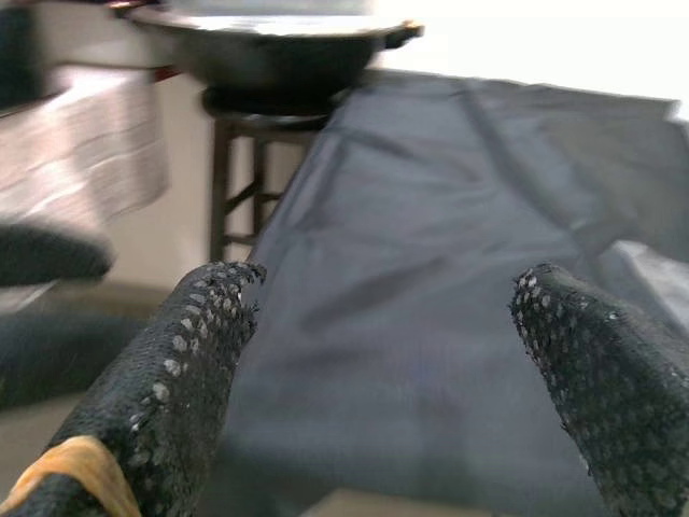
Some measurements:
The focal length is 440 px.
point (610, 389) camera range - 7 centimeters.
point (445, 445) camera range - 17 centimeters.
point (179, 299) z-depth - 8 centimeters.
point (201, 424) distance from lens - 7 centimeters.
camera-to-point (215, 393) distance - 7 centimeters.
